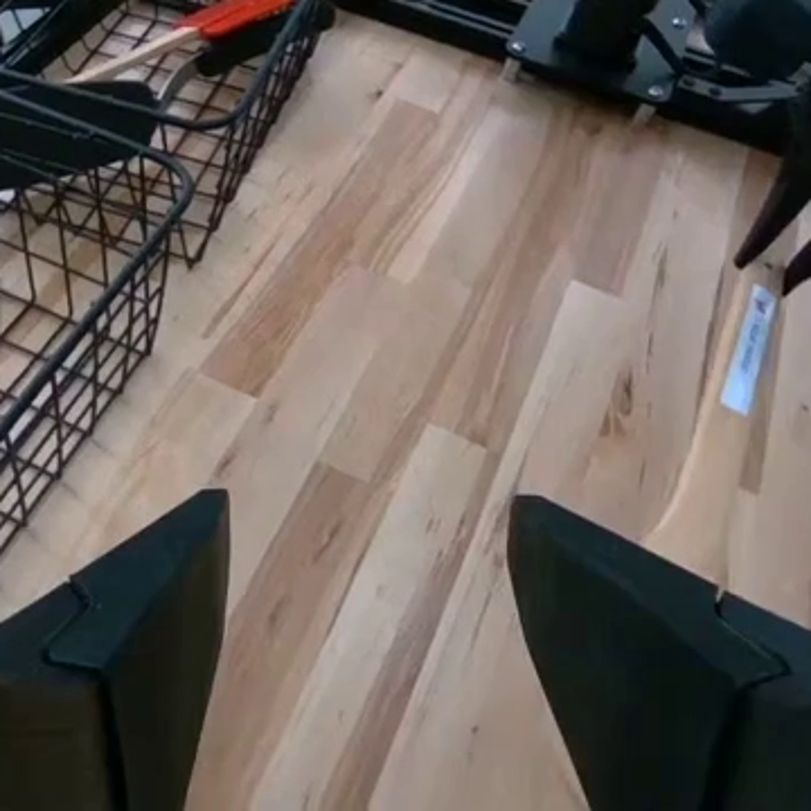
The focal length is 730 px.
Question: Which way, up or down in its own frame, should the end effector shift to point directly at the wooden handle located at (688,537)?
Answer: down

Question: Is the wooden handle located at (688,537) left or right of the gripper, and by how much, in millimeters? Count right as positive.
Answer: 186

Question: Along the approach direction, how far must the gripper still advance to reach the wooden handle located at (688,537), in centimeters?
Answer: 23.3

